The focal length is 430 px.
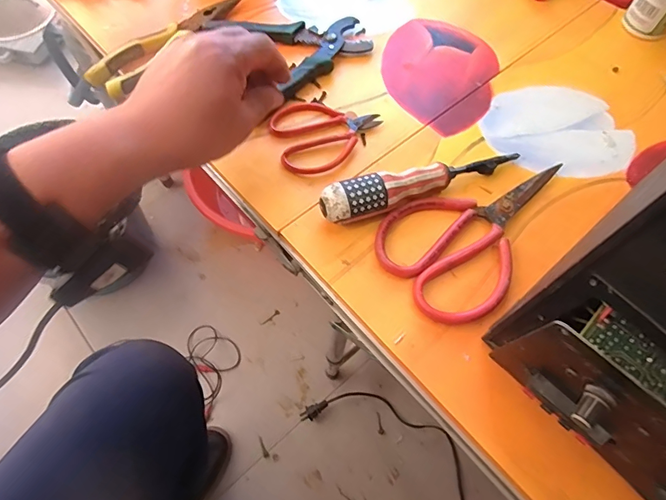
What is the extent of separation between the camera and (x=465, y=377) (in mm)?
315

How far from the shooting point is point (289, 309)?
906 mm

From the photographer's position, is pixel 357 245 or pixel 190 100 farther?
pixel 357 245

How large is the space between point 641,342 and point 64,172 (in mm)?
328

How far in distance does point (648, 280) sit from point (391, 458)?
676 millimetres

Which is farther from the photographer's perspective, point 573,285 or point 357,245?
point 357,245

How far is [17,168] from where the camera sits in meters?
0.25

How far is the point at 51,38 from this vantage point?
0.85 metres

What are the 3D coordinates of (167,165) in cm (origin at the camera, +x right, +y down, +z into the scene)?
(-11.1, -5.7, 29.2)

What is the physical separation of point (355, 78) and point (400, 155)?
0.363 ft

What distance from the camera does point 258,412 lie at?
80.5 centimetres

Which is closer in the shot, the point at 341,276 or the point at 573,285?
the point at 573,285

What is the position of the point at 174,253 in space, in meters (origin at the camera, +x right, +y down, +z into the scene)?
(-0.348, 0.009, 0.957)

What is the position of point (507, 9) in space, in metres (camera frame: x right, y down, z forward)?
(0.203, -0.280, 0.504)

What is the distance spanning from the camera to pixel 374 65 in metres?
0.46

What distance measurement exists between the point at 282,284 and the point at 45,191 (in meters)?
0.69

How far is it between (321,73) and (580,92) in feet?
0.88

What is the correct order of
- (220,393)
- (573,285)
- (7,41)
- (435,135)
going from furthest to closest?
1. (7,41)
2. (220,393)
3. (435,135)
4. (573,285)

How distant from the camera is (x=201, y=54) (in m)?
0.29

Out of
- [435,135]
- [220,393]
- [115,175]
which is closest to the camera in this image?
[115,175]

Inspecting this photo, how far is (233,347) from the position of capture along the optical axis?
2.852 ft

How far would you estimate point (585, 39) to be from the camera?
1.587 feet

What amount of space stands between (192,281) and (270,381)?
28.2 cm
